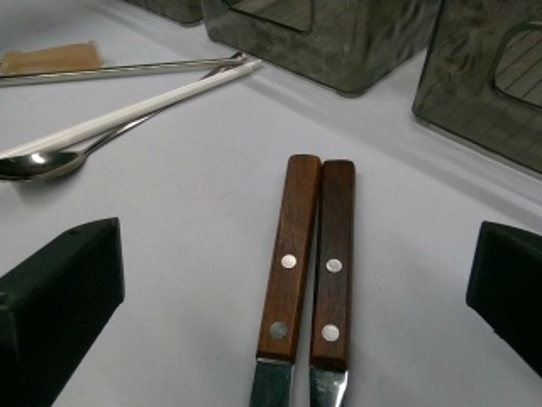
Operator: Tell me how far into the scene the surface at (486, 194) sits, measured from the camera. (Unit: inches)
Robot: The surface at (486, 194) is at a depth of 6.7 in.
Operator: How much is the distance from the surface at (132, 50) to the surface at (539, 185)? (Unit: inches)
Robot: The distance from the surface at (132, 50) to the surface at (539, 185) is 11.5 in.
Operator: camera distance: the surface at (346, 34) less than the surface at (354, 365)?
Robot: No.
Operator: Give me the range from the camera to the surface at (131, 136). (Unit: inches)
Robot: From the lens, the surface at (131, 136) is about 8.7 in away.
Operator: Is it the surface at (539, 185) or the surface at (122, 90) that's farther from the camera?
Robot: Ranking the surface at (539, 185) and the surface at (122, 90) by depth, the farther comes out as the surface at (122, 90).
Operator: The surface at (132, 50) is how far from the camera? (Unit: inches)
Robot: The camera sees the surface at (132, 50) at a depth of 11.7 in.
